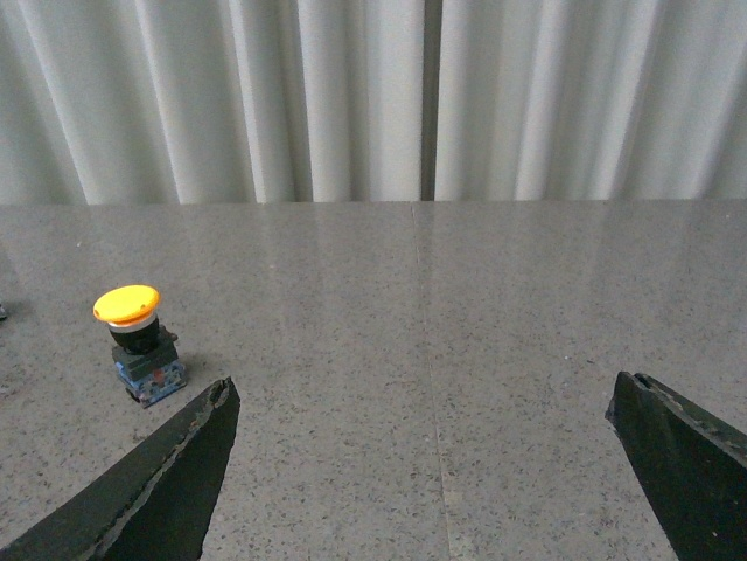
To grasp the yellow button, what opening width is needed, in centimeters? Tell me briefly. The yellow button: about 3.8 cm.
